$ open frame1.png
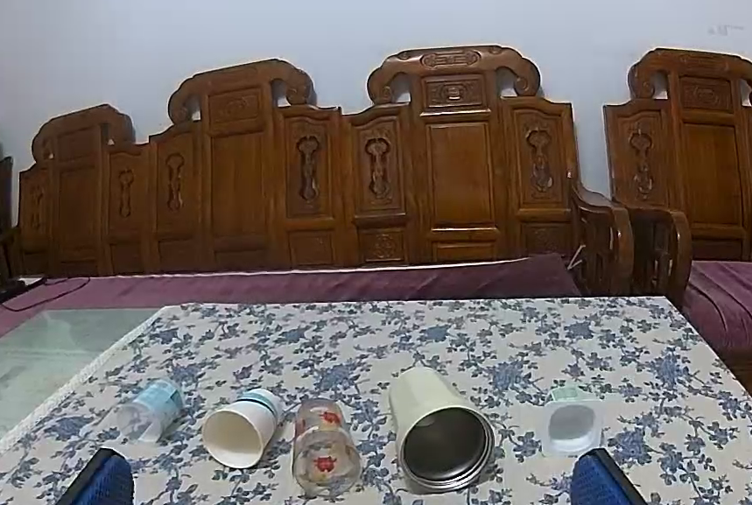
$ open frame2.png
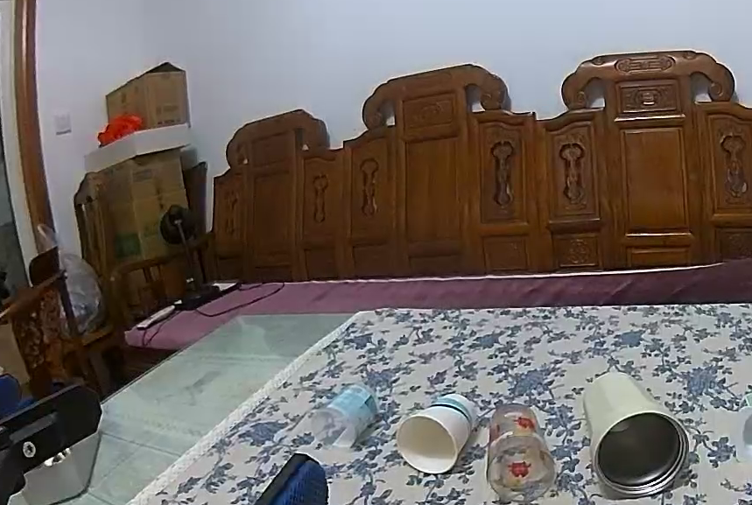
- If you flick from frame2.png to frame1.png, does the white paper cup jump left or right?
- Left
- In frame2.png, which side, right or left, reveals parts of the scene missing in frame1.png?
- Left
